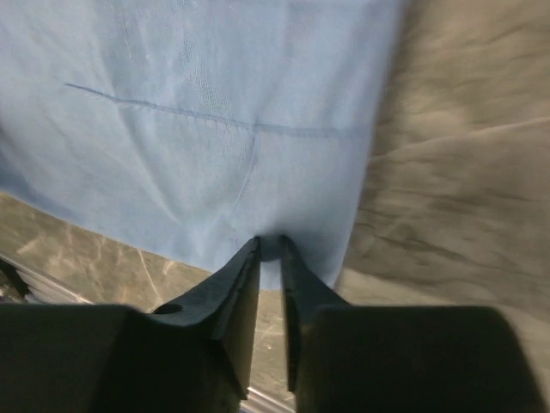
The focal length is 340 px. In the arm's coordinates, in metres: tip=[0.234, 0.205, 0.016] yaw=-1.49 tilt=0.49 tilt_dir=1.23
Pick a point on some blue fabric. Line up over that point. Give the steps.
Blue fabric: pixel (184, 129)
Going straight down, the gripper lands at: (276, 237)
Error right in the picture ≈ -0.039 m
Error up in the picture ≈ 0.046 m
Picture right, in the arm's axes = (cos(yaw), sin(yaw)) = (cos(-1.49), sin(-1.49)) = (0.081, -0.997)
Picture up, in the arm's axes = (-sin(yaw), cos(yaw)) = (0.997, 0.081)
Move = error right * picture right + error up * picture up = -0.039 * (0.081, -0.997) + 0.046 * (0.997, 0.081) = (0.043, 0.043) m
Target = tip + move = (0.234, 0.205) + (0.043, 0.043) = (0.277, 0.248) m
Length of the move = sqrt(0.043^2 + 0.043^2) = 0.061 m
Lined up already (within 0.02 m)? 0.061 >= 0.02, so no
